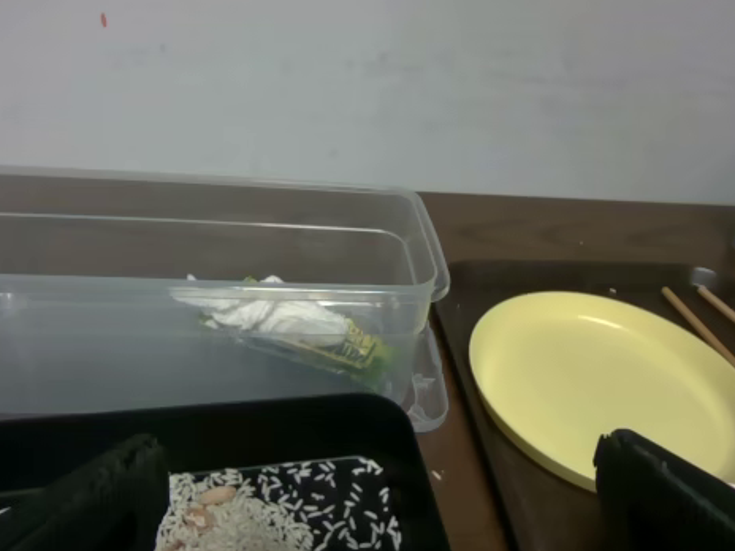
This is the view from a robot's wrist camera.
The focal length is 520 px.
Camera-to-spot at pixel (165, 282) range?
Answer:
24.5 centimeters
Camera distance of the spot at pixel (651, 505)?
Answer:
7.1 centimeters
Ranking the spot at pixel (571, 154) and the spot at pixel (249, 415) by distance from the camera, which comes out farther?
Answer:
the spot at pixel (571, 154)
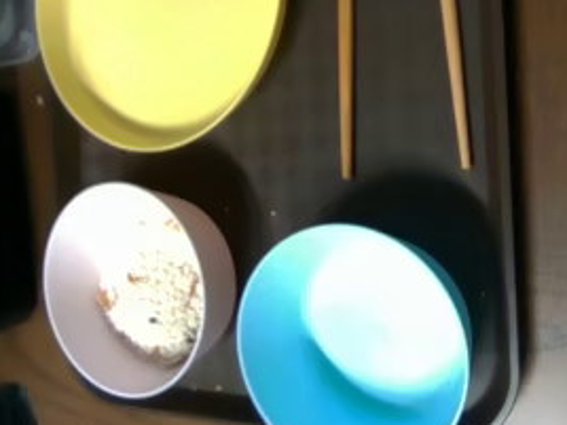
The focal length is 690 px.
Camera-to-spot at pixel (155, 146) range?
Answer:
41.2 centimeters
Camera distance of the spot at pixel (348, 165)?
Answer:
35.8 centimeters
Ranking the spot at pixel (563, 311) and the spot at pixel (87, 261) by distance from the camera, which comes out farther?
Answer:
the spot at pixel (87, 261)
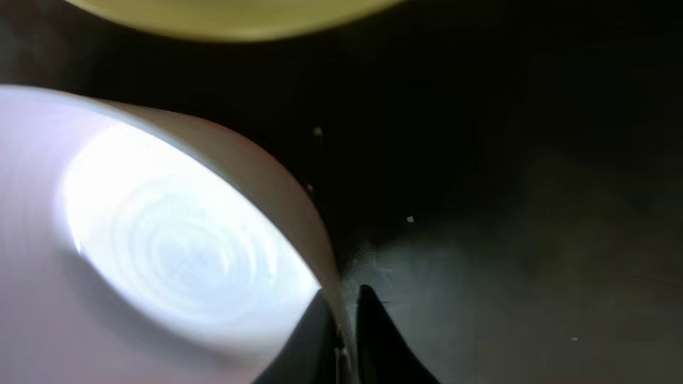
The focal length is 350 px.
Camera-to-spot at pixel (69, 106) range?
Answer:
10.7 centimeters
Camera distance of the spot at pixel (287, 132)?
Answer:
10.3 centimeters
Ranking the spot at pixel (521, 200) and the spot at pixel (53, 241) by distance from the camera, which comes out farther?
Answer:
the spot at pixel (53, 241)
